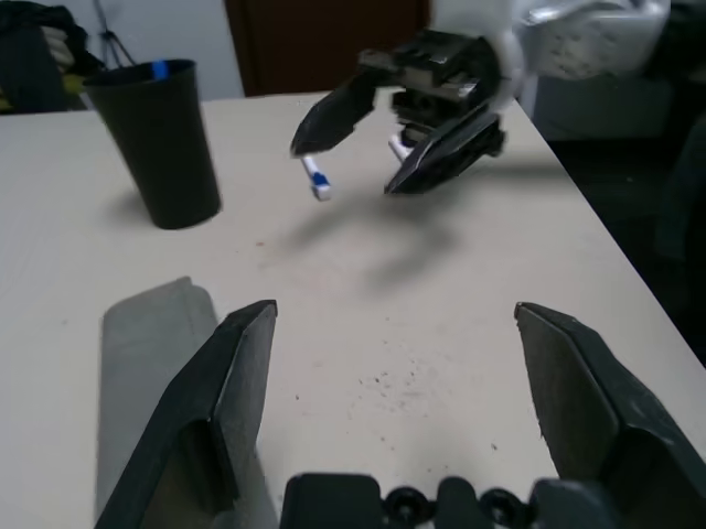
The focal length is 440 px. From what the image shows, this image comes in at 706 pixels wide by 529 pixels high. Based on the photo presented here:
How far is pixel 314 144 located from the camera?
246 mm

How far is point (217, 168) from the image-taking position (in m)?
0.446

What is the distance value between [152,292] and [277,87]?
6.706ft

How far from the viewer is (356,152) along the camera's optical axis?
44.4cm

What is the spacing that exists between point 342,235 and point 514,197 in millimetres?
139

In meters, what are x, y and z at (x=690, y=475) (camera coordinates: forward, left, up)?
(0.063, -0.049, -0.031)

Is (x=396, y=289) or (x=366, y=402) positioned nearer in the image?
(x=366, y=402)

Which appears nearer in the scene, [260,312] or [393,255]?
[260,312]

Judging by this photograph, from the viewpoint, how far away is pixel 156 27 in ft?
6.524

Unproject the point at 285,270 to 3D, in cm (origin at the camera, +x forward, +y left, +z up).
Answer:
(29.0, 4.5, -0.3)

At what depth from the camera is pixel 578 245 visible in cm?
28.1

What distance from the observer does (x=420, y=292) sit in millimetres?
259

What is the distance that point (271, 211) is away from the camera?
0.360m

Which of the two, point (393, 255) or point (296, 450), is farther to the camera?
point (393, 255)

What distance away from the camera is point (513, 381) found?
201mm

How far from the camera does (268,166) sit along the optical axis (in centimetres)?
43.7

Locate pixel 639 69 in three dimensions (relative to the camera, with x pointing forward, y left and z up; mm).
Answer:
(288, -191, 131)

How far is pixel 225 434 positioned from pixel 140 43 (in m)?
2.434

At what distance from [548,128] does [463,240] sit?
2042 millimetres

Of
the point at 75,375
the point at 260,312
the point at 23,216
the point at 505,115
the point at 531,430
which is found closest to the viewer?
the point at 260,312

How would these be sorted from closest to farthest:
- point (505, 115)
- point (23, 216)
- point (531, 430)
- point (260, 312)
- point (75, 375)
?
point (260, 312) → point (531, 430) → point (75, 375) → point (23, 216) → point (505, 115)

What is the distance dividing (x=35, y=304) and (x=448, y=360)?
0.878 ft

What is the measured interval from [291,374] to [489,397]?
0.095 m
